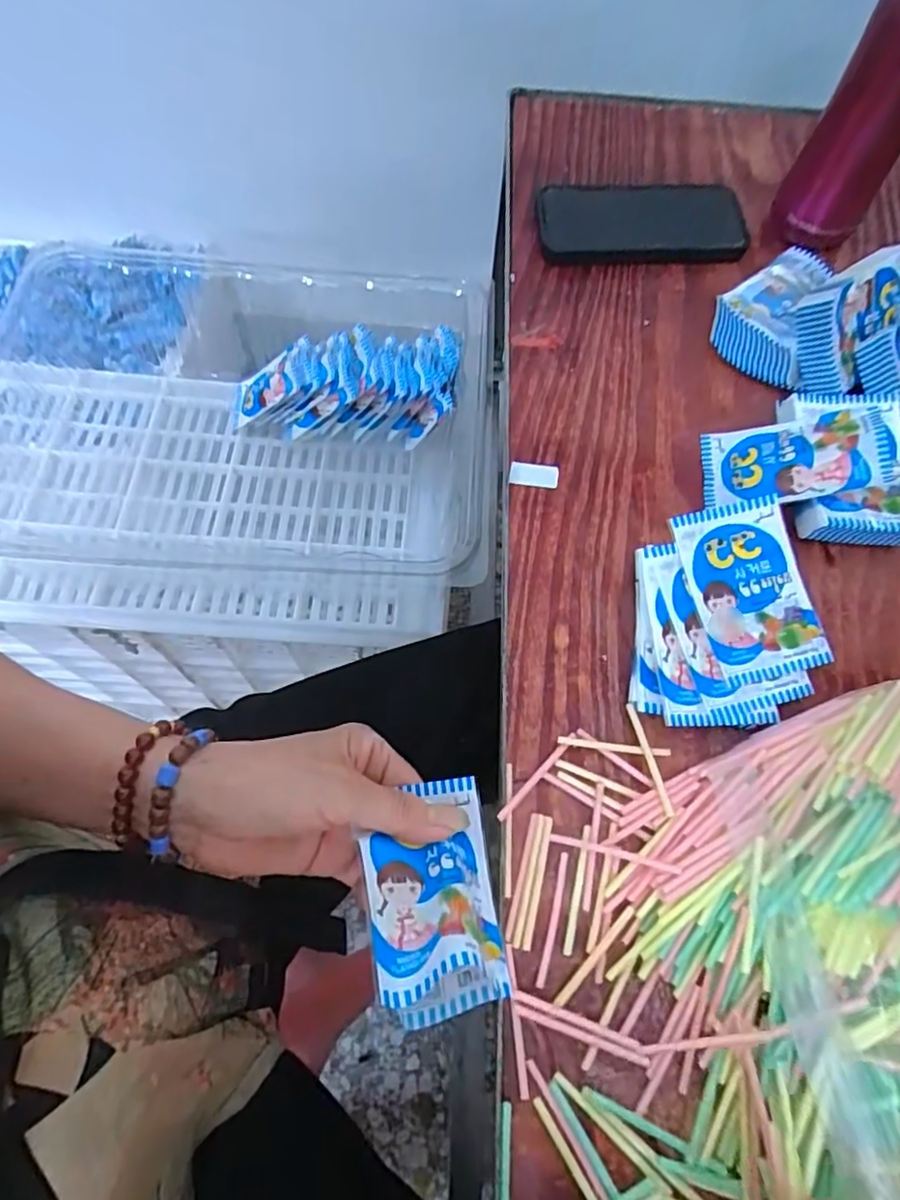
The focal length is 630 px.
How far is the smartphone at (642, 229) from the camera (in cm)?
50.6
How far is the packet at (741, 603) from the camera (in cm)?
36.8
